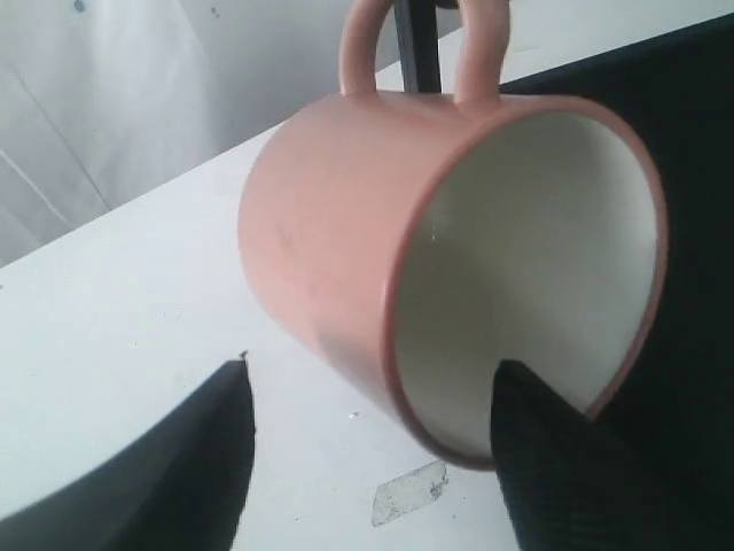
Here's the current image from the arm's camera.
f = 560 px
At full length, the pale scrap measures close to 0.048m.
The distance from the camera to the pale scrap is 0.329m.
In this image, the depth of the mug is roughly 0.116m.
